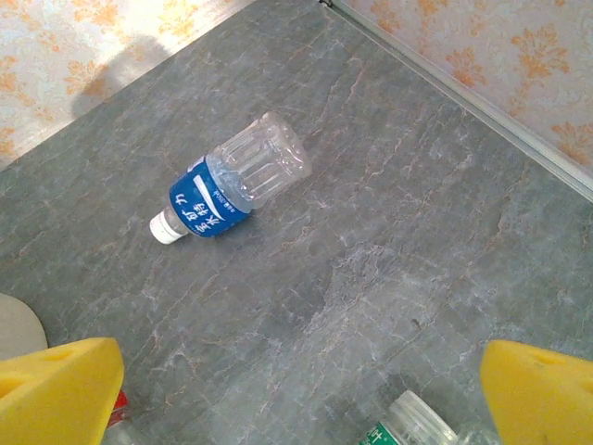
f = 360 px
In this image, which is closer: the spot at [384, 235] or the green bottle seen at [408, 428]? The green bottle seen at [408, 428].
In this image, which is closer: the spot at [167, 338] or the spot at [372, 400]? The spot at [372, 400].
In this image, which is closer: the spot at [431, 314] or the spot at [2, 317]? The spot at [431, 314].
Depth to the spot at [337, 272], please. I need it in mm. ~312 mm.
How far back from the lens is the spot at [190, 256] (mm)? ~354 mm.
